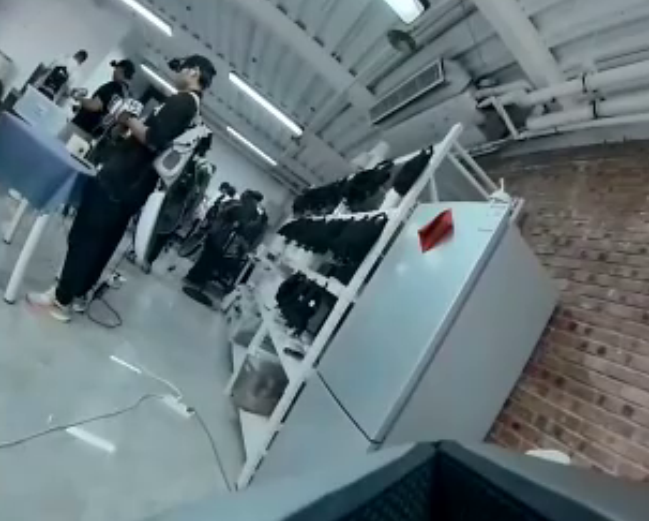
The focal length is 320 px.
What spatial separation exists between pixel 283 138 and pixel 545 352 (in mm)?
4743

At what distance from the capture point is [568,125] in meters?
1.403

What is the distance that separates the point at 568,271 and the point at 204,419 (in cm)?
203.8

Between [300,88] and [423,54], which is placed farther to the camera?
[300,88]

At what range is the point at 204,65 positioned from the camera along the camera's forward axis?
1909 mm

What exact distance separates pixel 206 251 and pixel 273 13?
9.647ft

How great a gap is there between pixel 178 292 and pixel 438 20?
3.616 metres

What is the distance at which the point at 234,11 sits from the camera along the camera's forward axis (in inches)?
126.95

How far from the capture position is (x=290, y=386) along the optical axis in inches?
53.10

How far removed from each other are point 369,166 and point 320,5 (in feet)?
5.081

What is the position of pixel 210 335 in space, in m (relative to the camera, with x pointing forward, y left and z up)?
(3.066, 1.082, -0.682)

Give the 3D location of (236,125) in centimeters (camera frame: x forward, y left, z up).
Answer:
(496.8, 140.1, 204.3)

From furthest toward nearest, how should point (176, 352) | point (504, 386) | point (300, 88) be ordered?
point (300, 88), point (176, 352), point (504, 386)

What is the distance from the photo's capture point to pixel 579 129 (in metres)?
1.469

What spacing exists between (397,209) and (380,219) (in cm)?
9.2

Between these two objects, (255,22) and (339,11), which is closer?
(339,11)

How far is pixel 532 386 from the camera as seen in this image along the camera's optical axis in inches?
41.02

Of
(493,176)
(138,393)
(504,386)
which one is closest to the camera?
(504,386)

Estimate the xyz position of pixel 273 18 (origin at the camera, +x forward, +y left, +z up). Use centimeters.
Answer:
(287.1, 62.3, 232.6)

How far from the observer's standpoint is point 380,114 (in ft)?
9.572

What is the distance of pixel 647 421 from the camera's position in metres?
0.597

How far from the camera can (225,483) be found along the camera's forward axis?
51.10 inches

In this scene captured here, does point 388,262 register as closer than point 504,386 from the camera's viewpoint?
No
